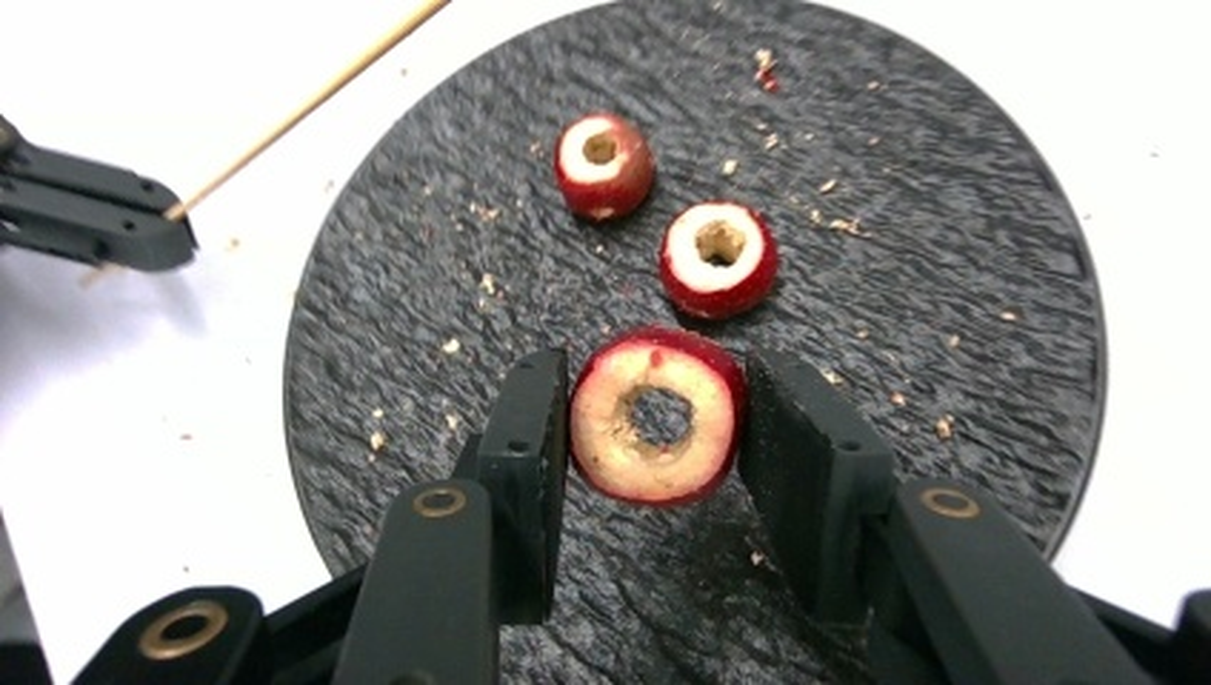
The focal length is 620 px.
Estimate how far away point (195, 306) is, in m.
0.23
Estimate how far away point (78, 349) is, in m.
0.23
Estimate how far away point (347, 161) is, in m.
0.23
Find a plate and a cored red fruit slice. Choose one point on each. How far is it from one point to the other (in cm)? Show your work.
Plate: pixel (929, 258), depth ~ 15.7 cm
Cored red fruit slice: pixel (658, 418), depth ~ 16.5 cm
Offset in the image plane ~ 8.0 cm
Depth offset = 16.5 - 15.7 = 0.8 cm
Total distance = sqrt(offset in the image plane**2 + depth offset**2) = sqrt(8.0**2 + 0.8**2) = 8.0 cm
